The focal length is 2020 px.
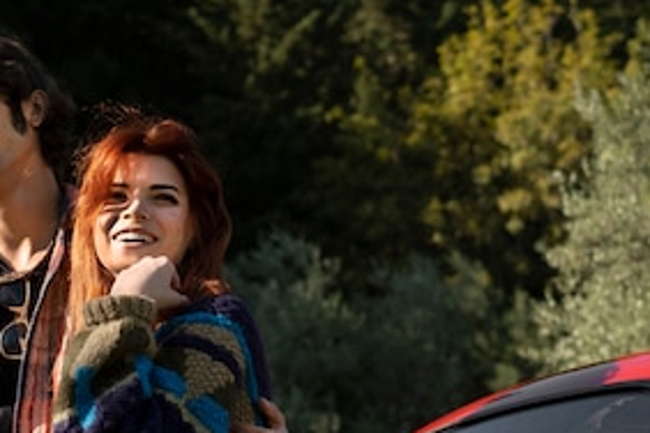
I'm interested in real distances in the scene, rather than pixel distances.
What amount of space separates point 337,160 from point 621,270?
15498mm

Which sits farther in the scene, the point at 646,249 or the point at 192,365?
the point at 646,249

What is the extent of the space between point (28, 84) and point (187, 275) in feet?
1.63

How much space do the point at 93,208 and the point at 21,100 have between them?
1.07ft

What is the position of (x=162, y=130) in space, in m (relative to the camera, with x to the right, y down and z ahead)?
(-0.26, -0.14, 3.32)

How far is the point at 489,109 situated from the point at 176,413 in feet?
153

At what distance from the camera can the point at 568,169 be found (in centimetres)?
4596

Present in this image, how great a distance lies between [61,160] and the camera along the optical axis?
3.66 m

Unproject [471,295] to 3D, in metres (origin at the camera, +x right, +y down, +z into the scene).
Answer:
(3.02, 1.64, 41.65)

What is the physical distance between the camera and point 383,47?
53.3 metres

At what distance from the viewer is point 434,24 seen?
5369 cm

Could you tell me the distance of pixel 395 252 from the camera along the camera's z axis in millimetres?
47745

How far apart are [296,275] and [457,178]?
297 inches

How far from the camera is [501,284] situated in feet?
156

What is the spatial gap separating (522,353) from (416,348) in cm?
382

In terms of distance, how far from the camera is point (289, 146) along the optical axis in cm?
4709

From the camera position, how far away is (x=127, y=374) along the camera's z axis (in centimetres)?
299

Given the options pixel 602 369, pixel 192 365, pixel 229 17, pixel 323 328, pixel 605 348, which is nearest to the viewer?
pixel 192 365

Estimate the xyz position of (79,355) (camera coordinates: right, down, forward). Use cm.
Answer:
(-36, 21, 302)

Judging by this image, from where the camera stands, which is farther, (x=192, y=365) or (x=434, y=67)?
(x=434, y=67)

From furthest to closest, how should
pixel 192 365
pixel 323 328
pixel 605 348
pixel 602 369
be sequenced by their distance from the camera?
pixel 323 328
pixel 605 348
pixel 602 369
pixel 192 365

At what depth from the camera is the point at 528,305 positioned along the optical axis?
42.0 meters

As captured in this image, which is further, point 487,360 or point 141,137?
point 487,360
